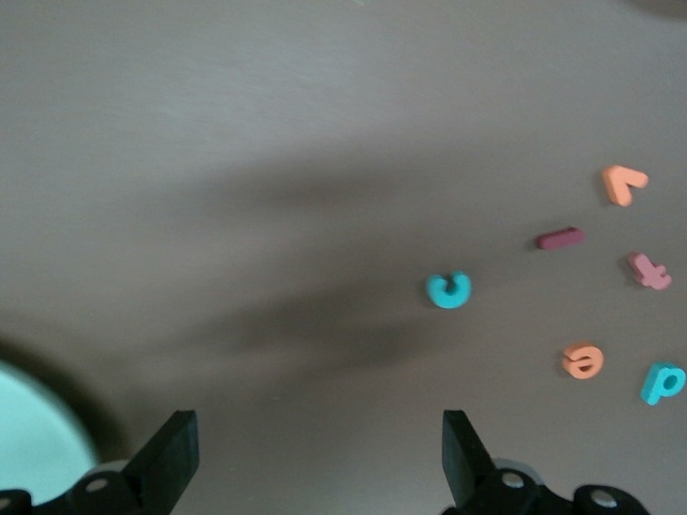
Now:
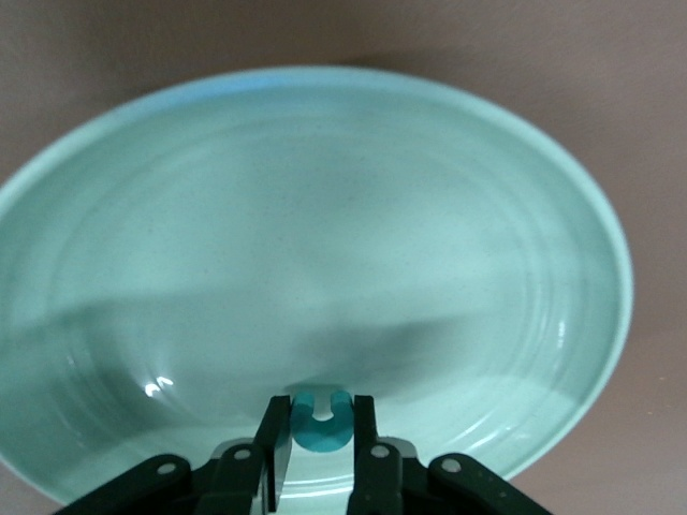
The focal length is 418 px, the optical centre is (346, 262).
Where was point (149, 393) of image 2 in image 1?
out of view
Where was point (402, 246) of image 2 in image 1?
out of view
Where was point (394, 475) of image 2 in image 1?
on the gripper
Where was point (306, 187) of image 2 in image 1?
out of view
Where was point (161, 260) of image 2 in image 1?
out of view
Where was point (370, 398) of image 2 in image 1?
on the gripper
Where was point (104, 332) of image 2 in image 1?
out of view
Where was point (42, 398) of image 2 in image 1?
out of view
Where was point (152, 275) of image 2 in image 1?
out of view
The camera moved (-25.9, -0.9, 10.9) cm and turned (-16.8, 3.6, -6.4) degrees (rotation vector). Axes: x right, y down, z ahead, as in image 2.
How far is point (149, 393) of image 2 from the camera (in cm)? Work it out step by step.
Match in image 1: out of view, so can't triangulate
Depth by eye ≈ 14.6 cm
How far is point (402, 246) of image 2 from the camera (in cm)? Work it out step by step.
Match in image 1: out of view, so can't triangulate
Depth by eye ≈ 12.9 cm
